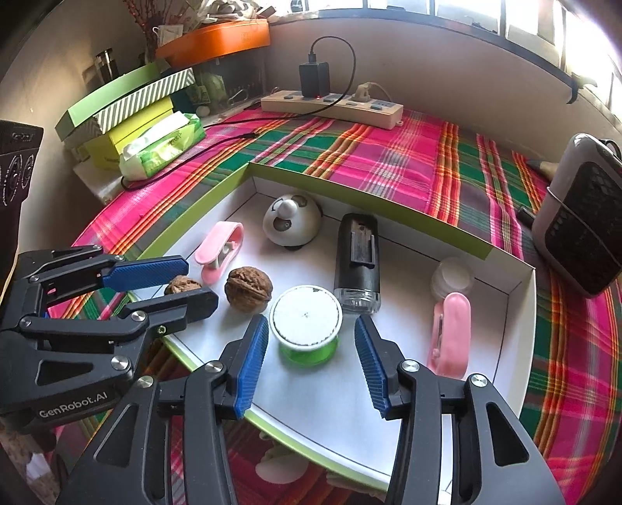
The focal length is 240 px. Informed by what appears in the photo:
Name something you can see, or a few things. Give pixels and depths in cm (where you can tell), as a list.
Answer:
- green tissue pack [163,146]: 27.4 cm
- orange tray [214,41]

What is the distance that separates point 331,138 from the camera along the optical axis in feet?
0.94

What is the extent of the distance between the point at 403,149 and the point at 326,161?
0.11m

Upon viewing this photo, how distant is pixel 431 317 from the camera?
0.13 m

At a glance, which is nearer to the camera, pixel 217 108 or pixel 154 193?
pixel 154 193

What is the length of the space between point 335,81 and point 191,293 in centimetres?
52.8

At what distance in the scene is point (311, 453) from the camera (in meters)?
0.07

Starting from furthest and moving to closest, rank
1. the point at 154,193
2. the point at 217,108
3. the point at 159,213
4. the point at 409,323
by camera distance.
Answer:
the point at 217,108
the point at 154,193
the point at 159,213
the point at 409,323

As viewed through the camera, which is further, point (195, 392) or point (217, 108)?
point (217, 108)

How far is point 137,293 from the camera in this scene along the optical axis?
14.2 cm

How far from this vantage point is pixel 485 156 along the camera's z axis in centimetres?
26.4

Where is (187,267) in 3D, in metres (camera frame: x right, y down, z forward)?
(-0.083, 0.004, 0.147)

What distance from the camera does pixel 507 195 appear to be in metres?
0.21

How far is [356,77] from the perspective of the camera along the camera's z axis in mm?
389

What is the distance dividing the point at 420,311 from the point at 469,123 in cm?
43.0

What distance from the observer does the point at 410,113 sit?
356 mm

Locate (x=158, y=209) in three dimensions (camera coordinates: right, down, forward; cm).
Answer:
(-17.4, -5.9, 23.1)

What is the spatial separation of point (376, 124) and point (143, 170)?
1.133 feet
